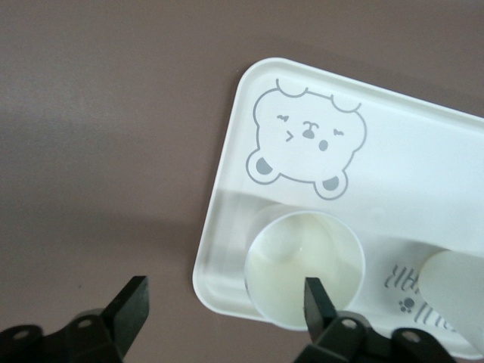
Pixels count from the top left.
Holding the free cup still, which way must the gripper be shifted, right or left as the camera sees it, to end up at the free cup?

right

If someone blew on the cream bear tray at (389,162) from the side facing the middle of the photo, which way would it drift in the image, right or left?

right

If this photo were mirrored left to right, would the part of the cream bear tray at (389,162) end up on the left half?

yes

